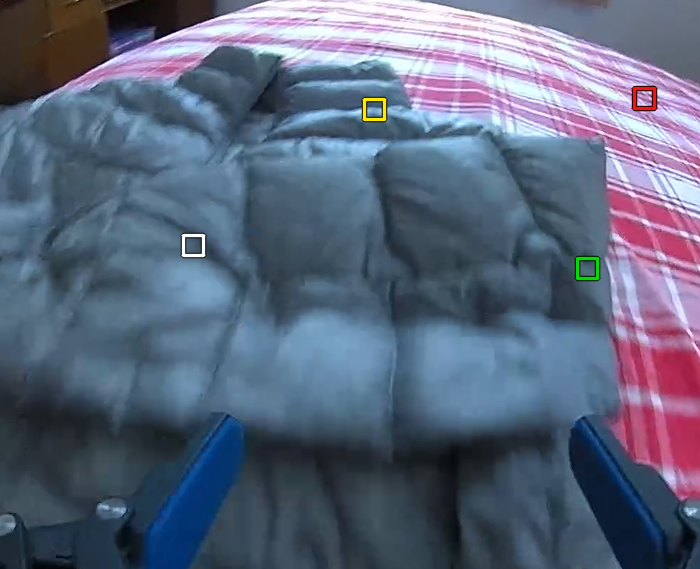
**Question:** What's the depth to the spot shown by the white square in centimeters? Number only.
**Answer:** 19

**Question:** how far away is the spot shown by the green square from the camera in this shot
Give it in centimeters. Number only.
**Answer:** 17

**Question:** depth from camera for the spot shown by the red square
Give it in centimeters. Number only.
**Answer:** 58

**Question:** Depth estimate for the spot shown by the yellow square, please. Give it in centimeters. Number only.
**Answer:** 30

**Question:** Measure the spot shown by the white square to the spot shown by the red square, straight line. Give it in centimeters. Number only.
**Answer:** 76

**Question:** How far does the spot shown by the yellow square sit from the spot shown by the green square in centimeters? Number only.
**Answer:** 19

